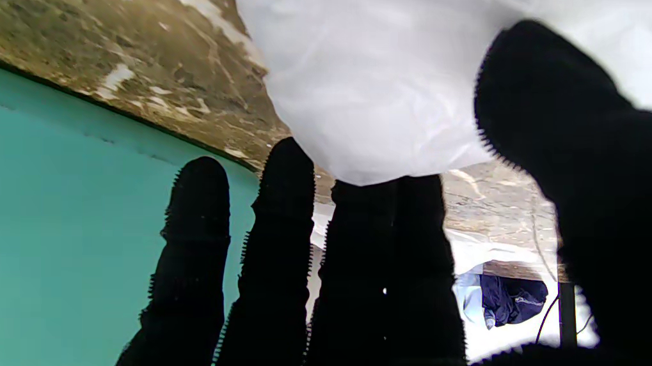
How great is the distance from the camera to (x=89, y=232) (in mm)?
148

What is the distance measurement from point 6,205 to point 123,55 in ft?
0.232

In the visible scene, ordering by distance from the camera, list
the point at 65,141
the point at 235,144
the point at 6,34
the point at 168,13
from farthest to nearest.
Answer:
1. the point at 235,144
2. the point at 65,141
3. the point at 6,34
4. the point at 168,13

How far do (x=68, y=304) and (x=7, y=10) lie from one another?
10.5cm

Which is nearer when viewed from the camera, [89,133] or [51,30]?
[51,30]

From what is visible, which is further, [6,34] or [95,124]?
[95,124]

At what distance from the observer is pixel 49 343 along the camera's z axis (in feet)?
0.434

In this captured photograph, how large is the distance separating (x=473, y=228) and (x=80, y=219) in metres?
0.261

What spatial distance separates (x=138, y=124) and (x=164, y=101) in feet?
0.079

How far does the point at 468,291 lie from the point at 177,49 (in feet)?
4.163

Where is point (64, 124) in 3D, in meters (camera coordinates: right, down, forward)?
(-0.108, -0.024, 0.146)

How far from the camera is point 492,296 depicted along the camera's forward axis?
1156mm

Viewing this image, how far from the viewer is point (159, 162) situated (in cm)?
17.3

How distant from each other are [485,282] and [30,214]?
1.255 m

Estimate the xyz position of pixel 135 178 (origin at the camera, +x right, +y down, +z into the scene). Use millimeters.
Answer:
(-88, -2, 164)

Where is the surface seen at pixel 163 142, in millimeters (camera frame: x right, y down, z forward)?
(-81, -20, 176)

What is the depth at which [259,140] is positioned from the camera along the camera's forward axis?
0.595 feet

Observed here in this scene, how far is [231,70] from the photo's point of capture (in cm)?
12.0

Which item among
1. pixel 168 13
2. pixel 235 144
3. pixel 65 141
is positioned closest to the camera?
pixel 168 13

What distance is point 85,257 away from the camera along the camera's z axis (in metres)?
0.145

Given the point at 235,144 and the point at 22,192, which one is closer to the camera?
the point at 22,192

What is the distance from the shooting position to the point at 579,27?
7.2 cm

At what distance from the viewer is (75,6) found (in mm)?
101
